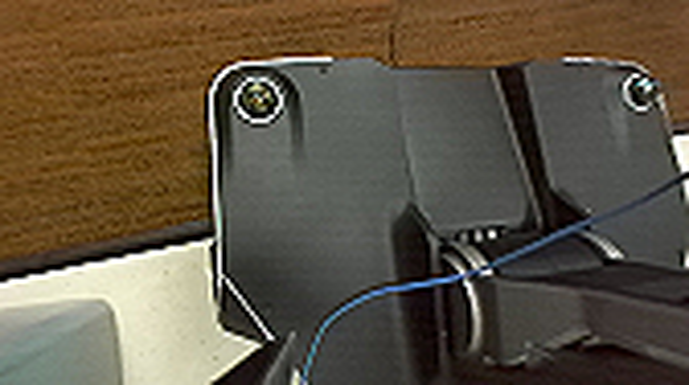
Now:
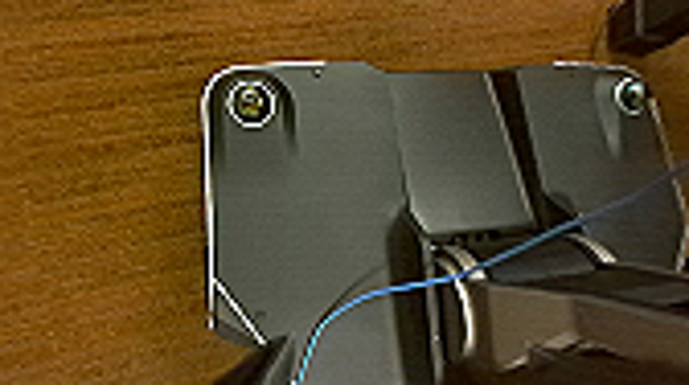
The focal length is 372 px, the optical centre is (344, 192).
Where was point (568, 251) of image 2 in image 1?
[575, 247]
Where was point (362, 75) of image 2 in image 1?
[370, 71]
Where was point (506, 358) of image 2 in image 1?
[511, 354]
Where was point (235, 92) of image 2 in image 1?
[243, 88]
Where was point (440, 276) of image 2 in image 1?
[448, 275]
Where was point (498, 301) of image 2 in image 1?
[507, 296]
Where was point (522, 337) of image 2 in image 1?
[530, 333]
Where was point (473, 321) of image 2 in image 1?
[480, 318]
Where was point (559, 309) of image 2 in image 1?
[569, 304]
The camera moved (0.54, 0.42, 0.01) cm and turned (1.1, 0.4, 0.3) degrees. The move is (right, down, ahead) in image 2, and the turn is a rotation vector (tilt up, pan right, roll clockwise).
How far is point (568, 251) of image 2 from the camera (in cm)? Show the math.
Same point in image 1: (575, 247)
Lens distortion: small
Corrected for the turn = (575, 247) rotated by (-1.1, -0.4, -0.3) degrees = (572, 253)
Parallax in x = 572 − 568 = 4 px, too small to triangulate
Estimated depth ≈ 37.9 cm
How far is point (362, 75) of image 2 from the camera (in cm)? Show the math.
Same point in image 1: (370, 71)
Lens distortion: small
Corrected for the turn = (370, 71) rotated by (-1.1, -0.4, -0.3) degrees = (367, 79)
Parallax in x = 367 − 362 = 5 px, too small to triangulate
Estimated depth ≈ 47.3 cm
